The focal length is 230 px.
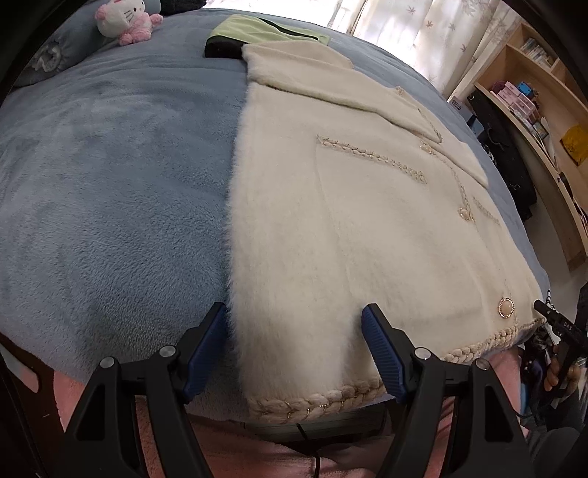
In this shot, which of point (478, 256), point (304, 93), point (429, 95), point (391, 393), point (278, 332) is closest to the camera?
point (391, 393)

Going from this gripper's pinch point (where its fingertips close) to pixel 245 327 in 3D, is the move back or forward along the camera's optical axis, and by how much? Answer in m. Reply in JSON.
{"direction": "back", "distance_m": 0.038}

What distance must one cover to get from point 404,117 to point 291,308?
0.40 m

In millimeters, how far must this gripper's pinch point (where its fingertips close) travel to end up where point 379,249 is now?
67

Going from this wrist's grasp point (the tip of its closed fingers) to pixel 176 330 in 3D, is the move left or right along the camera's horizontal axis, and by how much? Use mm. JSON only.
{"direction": "left", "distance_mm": 56}

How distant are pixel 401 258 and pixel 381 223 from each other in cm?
3.1

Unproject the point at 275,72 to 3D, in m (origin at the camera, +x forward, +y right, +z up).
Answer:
(0.248, -0.024, 0.251)

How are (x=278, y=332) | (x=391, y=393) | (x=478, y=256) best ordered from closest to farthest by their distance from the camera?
(x=391, y=393) → (x=278, y=332) → (x=478, y=256)

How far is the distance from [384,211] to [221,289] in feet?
0.44

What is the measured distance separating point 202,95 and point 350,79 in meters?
0.28

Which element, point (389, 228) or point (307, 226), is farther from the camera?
point (389, 228)

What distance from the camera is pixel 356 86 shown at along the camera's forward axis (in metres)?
0.32

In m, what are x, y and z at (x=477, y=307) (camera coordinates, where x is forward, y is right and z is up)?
(0.142, 0.159, -0.050)

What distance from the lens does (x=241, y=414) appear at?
9.0cm

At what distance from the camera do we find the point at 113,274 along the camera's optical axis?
96 millimetres

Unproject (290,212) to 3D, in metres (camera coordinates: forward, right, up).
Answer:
(0.132, -0.001, 0.022)

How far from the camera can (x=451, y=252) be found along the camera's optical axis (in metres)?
0.17

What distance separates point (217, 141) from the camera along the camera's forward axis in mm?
176

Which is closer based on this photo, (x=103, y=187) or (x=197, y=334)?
(x=197, y=334)

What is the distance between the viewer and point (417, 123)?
33.6 cm

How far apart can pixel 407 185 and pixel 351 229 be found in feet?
0.37

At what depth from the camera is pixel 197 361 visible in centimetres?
6.8

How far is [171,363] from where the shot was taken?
0.207 feet

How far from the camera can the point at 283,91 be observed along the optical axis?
0.24m

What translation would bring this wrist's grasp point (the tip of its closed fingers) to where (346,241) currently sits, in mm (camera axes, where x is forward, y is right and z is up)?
(7, 34, 40)

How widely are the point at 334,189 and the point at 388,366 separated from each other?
13.0 cm

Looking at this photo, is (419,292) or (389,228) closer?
(419,292)
